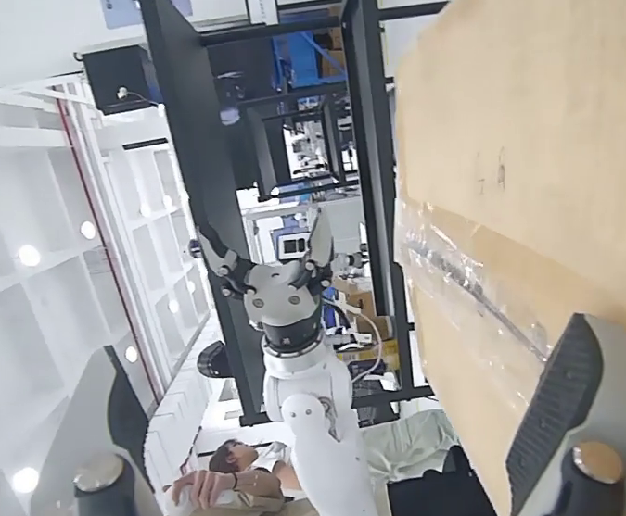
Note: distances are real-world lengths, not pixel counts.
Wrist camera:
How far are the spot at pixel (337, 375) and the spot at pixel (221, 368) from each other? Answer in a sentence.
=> The distance from the spot at pixel (337, 375) to the spot at pixel (221, 368) is 127.1 cm.
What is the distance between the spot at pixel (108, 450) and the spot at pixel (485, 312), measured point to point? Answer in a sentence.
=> The real-world distance between the spot at pixel (108, 450) and the spot at pixel (485, 312) is approximately 14.3 cm.
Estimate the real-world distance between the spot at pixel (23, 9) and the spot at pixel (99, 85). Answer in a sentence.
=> As the crow flies, the spot at pixel (23, 9) to the spot at pixel (99, 85) is 74.6 cm.
